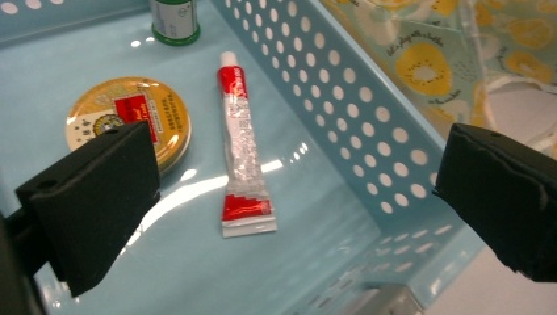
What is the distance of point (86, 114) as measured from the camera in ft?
0.561

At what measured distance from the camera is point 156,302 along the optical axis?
0.158 m

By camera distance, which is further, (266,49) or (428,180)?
(266,49)

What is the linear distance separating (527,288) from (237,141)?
9.17 inches

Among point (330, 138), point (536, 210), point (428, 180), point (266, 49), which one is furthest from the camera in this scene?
point (266, 49)

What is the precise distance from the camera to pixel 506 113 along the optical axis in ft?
0.909

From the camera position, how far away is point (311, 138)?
22.0cm

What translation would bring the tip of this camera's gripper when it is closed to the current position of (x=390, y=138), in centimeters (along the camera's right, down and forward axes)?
(5.8, -0.6, 5.1)

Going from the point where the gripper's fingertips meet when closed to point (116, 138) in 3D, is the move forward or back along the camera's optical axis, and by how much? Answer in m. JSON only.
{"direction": "back", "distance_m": 0.037}

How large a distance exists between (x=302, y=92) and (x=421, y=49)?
9.2 cm

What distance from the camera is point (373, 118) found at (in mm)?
163

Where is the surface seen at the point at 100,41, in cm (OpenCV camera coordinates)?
(-14.1, -9.3, 22.5)

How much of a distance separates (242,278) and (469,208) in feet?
0.436

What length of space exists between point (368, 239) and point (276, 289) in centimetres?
7.0

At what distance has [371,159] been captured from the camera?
7.01 inches

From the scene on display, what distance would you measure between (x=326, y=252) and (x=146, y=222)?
0.377 ft

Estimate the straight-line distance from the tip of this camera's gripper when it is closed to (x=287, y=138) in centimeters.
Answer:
11.0

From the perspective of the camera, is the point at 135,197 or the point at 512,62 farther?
the point at 512,62

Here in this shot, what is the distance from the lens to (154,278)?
16.2 centimetres

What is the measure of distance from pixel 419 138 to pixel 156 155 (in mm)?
146

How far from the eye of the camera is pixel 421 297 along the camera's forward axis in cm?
10.4

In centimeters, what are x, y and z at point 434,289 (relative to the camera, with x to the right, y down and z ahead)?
(5.9, 5.0, 10.6)

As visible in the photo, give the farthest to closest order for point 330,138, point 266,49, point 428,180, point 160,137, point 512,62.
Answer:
1. point 512,62
2. point 266,49
3. point 330,138
4. point 160,137
5. point 428,180

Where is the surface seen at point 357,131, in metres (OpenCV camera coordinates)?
(0.050, -0.016, 0.178)

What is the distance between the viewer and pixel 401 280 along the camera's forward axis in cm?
10.8

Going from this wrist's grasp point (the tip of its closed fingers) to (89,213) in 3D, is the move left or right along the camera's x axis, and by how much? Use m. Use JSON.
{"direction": "left", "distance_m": 0.044}

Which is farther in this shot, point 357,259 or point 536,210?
point 357,259
